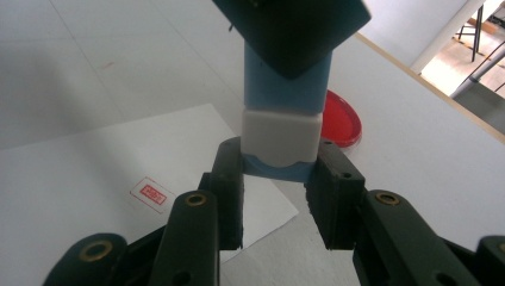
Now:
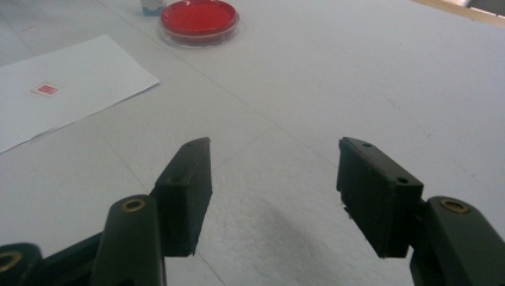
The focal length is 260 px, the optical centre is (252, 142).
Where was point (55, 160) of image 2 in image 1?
out of view
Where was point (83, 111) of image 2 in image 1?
hidden
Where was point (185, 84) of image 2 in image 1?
hidden
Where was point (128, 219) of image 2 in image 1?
on the gripper
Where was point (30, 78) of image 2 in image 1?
[125, 164]
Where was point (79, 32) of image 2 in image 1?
[175, 91]
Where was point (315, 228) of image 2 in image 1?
out of view
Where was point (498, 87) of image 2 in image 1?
out of view
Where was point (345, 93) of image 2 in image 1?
hidden
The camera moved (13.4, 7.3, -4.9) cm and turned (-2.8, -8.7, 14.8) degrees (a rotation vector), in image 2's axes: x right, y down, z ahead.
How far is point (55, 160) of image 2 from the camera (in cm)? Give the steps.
Same point in image 1: out of view, so can't triangulate
Depth by eye ≈ 15.7 cm
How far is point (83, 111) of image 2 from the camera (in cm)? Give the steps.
Same point in image 1: hidden, so can't triangulate
Depth by eye ≈ 18.5 cm
